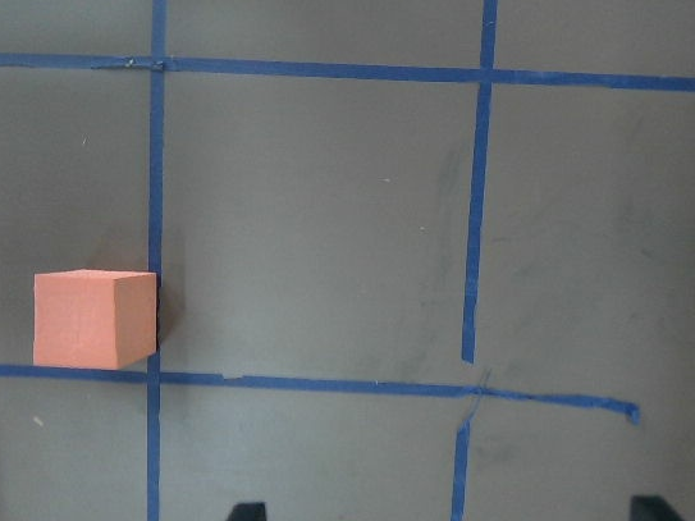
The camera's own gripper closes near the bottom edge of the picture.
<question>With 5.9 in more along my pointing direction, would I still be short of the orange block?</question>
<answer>Yep.</answer>
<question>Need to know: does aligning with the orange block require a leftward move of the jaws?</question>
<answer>Yep.</answer>
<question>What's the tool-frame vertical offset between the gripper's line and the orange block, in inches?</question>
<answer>Up: 0.8 in.</answer>
